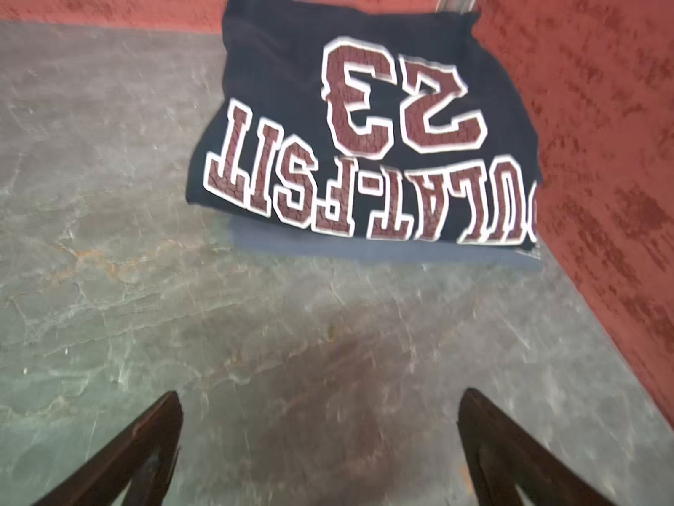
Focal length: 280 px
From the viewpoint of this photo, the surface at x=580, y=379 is 20 centimeters away.
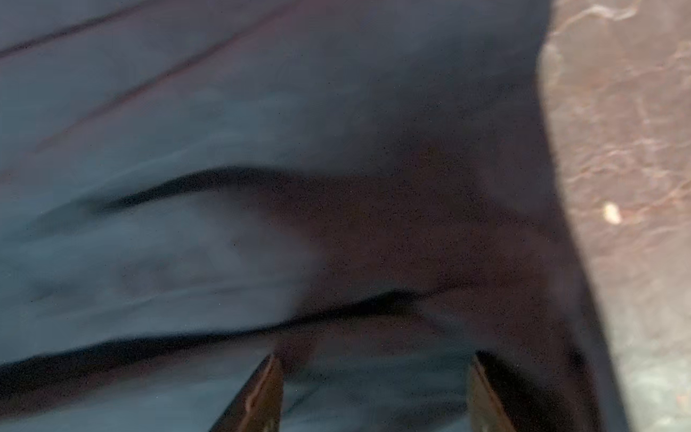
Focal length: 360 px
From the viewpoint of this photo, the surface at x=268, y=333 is 12 centimeters away.
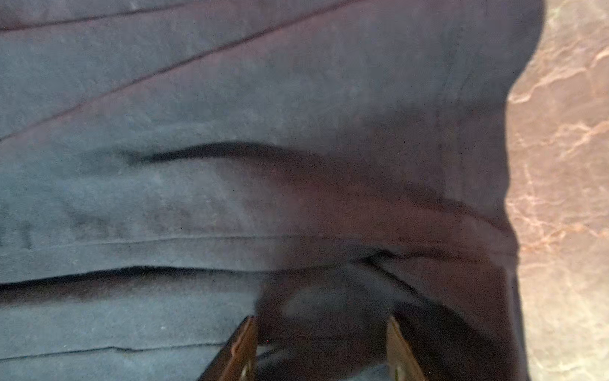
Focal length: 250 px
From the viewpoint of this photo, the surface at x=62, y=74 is 10 centimeters away.
